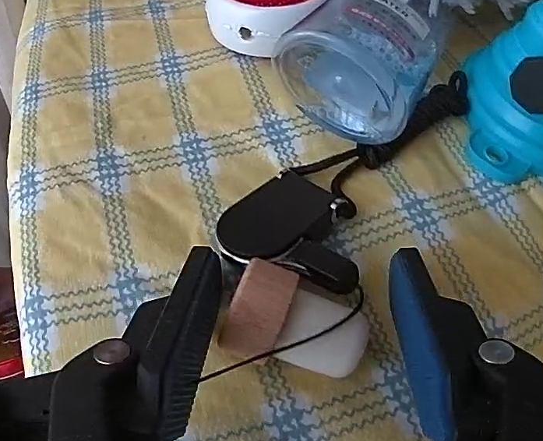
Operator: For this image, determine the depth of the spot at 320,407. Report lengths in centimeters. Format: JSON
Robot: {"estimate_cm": 11.1}
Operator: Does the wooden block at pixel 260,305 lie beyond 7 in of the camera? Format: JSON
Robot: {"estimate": false}
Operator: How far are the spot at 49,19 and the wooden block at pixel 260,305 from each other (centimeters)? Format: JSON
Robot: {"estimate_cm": 17.7}
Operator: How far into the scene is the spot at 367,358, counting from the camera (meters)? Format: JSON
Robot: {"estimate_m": 0.118}
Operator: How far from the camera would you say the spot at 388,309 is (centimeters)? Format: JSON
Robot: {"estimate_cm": 12.5}
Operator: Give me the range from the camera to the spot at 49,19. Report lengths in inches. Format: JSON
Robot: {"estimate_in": 7.8}
